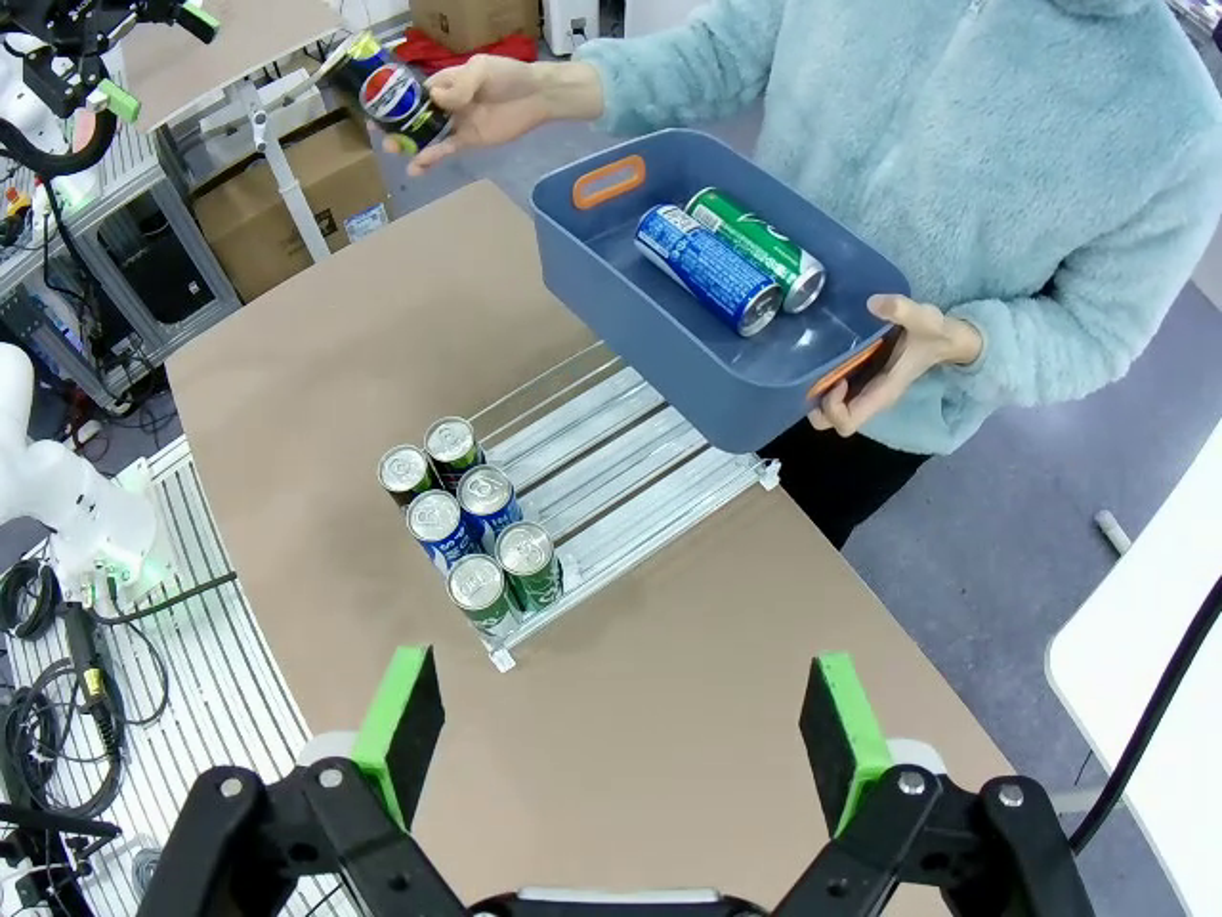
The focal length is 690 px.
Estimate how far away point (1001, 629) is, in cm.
160.5
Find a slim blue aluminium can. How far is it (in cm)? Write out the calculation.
Pixel: (485, 488)
Endpoints: (469, 516), (515, 497)
Size in pixels = sqrt((515 - 469)^2 + (516 - 497)^2) = 50 px
True size: about 4.6 cm
Distance from the camera = focal length * true size / size in pixels = 690 * 4.6 / 50 = 63.5 cm
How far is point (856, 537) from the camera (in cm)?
172.8
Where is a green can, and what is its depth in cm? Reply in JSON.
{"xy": [774, 253], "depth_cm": 53.8}
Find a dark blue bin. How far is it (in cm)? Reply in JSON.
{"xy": [739, 390], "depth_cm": 46.9}
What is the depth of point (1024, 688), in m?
1.533
